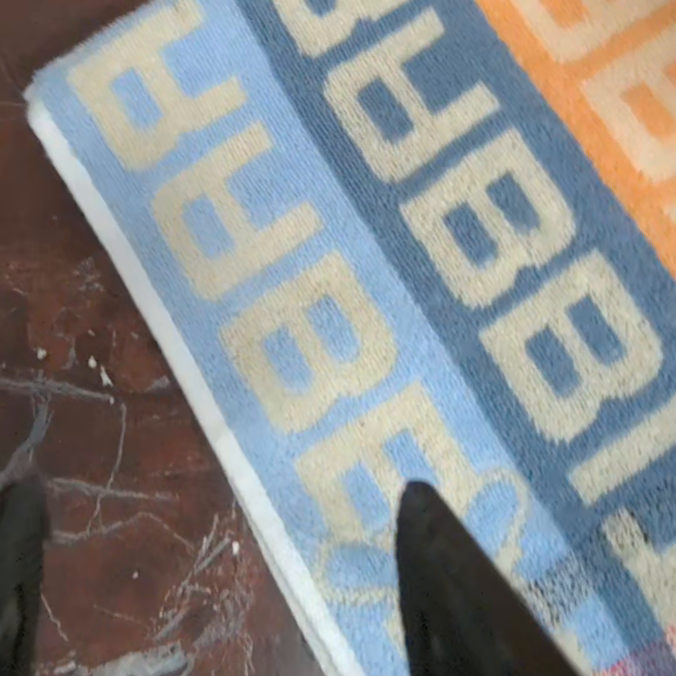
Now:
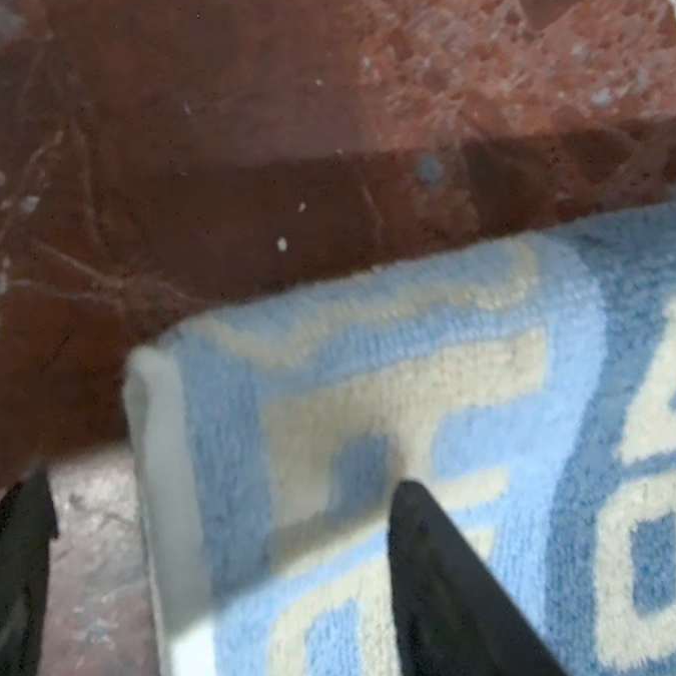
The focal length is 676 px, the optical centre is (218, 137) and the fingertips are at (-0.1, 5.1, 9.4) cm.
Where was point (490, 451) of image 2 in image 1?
[212, 71]
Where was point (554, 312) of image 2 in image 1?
out of view
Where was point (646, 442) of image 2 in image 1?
[319, 40]
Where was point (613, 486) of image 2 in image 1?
[322, 75]
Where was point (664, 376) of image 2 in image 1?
out of view
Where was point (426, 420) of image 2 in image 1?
[153, 58]
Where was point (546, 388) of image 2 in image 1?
[209, 20]
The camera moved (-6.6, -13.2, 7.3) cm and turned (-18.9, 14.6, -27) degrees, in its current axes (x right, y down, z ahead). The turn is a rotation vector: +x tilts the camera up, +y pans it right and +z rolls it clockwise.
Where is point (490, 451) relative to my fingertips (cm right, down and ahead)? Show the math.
In image 1: (212, 71)
Lens distortion: small
Corrected for the turn = (212, 71) rotated by (18.9, -14.6, 27) degrees = (124, -207)
Shift in y = -207 - 451 = -658 px
Pixels from centre = -207 - 137 = -344 px
Depth = (focal length × move down - pixels from centre × move ahead) / shift = (676 × (-13.2) - (-344) × 7.3) / (-658) = (-8923.2 - (-2511.2)) / (-658) = -6412 / (-658) = 9.7 cm
Right of the camera ≈ 3.9 cm
Down from the camera ≈ 4.2 cm
From the fingertips = (right, down, depth) - fingertips = (3.9, 4.2, 9.7) - (-0.1, 5.1, 9.4) = (4.0, -0.9, 0.3) cm
Between the fingers? maybe
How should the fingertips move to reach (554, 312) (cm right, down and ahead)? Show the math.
In image 1: out of view, so can't triangulate
Estimated depth ≈ 9.9 cm
Right of the camera ≈ 4.9 cm
Down from the camera ≈ 2.4 cm
From the fingertips = (right, down, depth) - fingertips = (4.9, 2.4, 9.9) - (-0.1, 5.1, 9.4) = (5.0, -2.7, 0.5) cm
Between the fingers? no
